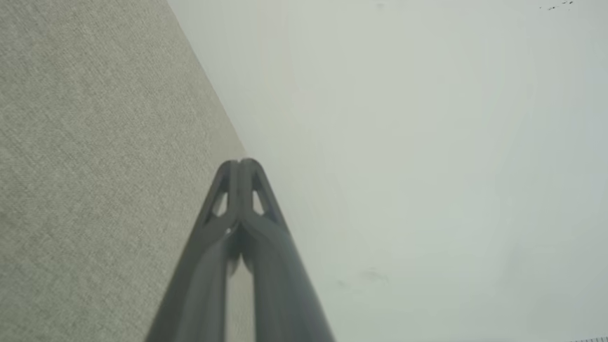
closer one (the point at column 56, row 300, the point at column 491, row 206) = the point at column 56, row 300
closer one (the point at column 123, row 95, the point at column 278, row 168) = the point at column 123, row 95
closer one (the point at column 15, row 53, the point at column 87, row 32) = the point at column 15, row 53
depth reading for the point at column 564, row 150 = 763 millimetres
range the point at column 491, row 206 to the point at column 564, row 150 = 186 millimetres
